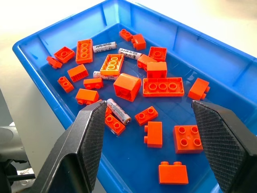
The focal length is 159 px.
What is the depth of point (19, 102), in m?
0.259
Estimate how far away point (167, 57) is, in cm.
26.3
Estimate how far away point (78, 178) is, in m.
0.062
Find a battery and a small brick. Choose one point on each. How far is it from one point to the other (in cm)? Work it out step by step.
Battery: pixel (118, 112), depth: about 20.7 cm
Small brick: pixel (114, 123), depth: about 19.9 cm
Gap in the image plane: about 1.4 cm
Depth gap = 20.7 - 19.9 = 0.8 cm
Total distance = sqrt(gap in the image plane^2 + depth gap^2) = sqrt(1.4^2 + 0.8^2) = 1.6 cm
